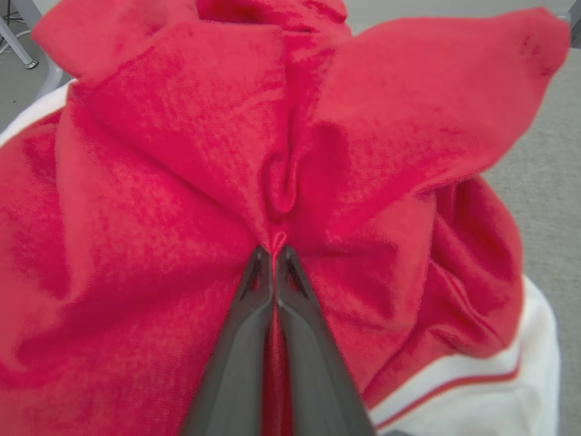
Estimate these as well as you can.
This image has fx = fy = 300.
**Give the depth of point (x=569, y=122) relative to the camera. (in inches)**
That's 7.4 in.

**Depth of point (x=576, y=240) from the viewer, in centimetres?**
About 14.3 cm from the camera.

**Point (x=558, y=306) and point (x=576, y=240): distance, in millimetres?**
Roughly 39 mm.

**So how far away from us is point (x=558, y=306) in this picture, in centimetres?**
Its depth is about 12.7 cm.

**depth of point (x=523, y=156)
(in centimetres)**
I'd say 17.0 cm.

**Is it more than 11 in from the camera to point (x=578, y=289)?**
no

